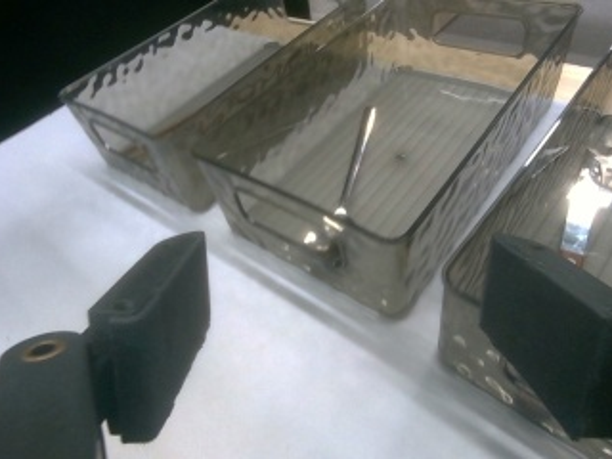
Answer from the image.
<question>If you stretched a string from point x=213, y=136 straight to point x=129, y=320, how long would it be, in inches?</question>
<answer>about 9.0 in</answer>
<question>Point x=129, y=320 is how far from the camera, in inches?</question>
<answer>about 2.5 in</answer>
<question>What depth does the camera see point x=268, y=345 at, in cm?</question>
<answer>about 25.2 cm</answer>
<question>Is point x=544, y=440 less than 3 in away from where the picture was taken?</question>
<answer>no</answer>
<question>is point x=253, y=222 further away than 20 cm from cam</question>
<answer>yes</answer>
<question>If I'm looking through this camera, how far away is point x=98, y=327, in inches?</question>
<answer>about 2.5 in</answer>
